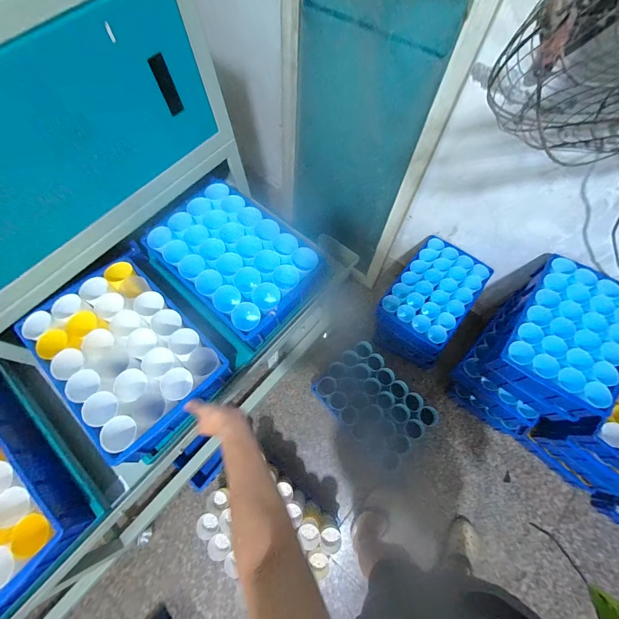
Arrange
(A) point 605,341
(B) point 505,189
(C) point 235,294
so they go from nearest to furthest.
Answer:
(C) point 235,294, (A) point 605,341, (B) point 505,189

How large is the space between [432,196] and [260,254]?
0.710 meters

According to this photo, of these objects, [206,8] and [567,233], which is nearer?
[567,233]

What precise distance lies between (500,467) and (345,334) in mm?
788

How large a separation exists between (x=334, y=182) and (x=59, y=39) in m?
0.870

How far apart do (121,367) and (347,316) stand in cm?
95.1

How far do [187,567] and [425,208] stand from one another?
5.015ft

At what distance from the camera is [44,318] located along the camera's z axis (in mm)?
670

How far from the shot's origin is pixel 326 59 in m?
0.926

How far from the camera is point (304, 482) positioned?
1.165 m

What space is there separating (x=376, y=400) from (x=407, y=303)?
36.0 cm

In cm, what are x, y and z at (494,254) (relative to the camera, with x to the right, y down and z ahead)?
(64.6, -19.1, 105.9)

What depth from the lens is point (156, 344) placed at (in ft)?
2.111

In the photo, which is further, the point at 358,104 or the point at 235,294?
the point at 358,104

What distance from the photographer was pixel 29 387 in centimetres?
73.1

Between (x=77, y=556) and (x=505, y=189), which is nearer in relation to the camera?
(x=77, y=556)

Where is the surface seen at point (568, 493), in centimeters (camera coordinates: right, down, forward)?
(96.2, 68.5, 112.6)

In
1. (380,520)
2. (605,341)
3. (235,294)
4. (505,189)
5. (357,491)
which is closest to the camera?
(235,294)

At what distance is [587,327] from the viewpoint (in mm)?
813

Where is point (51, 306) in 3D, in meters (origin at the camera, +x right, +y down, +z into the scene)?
(-0.573, -0.007, 0.674)

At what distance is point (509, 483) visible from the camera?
1.151 meters

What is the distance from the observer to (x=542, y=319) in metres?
0.825

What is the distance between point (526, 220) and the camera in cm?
91.8
